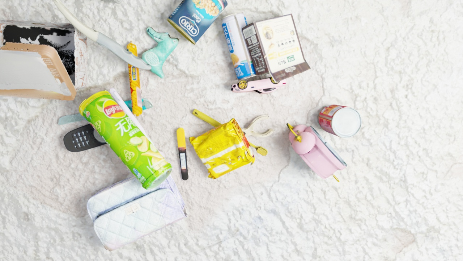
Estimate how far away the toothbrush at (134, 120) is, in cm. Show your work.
Edge pixels: (110, 88), (154, 146)
Real size parallel to the image plane ≈ 16.0 cm
Apparent size = √((154 - 110)² + (146 - 88)²) = 73 px
Focal length ≈ 330 px
Distance = focal length × real size / apparent size = 330 × 16.0 / 73 = 72.3 cm
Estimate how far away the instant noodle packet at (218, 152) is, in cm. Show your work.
Edge pixels: (200, 159), (247, 138)
Real size parallel to the image plane ≈ 11.1 cm
Apparent size = √((247 - 200)² + (159 - 138)²) = 51 px
Distance = focal length × real size / apparent size = 330 × 11.1 / 51 = 71.8 cm
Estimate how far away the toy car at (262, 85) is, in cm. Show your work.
Edge pixels: (231, 89), (286, 83)
Real size parallel to the image plane ≈ 12.1 cm
Apparent size = √((286 - 231)² + (89 - 83)²) = 55 px
Distance = focal length × real size / apparent size = 330 × 12.1 / 55 = 72.6 cm
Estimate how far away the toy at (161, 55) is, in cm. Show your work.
Edge pixels: (167, 32), (150, 71)
Real size parallel to the image plane ≈ 8.9 cm
Apparent size = √((167 - 150)² + (71 - 32)²) = 43 px
Distance = focal length × real size / apparent size = 330 × 8.9 / 43 = 68.3 cm
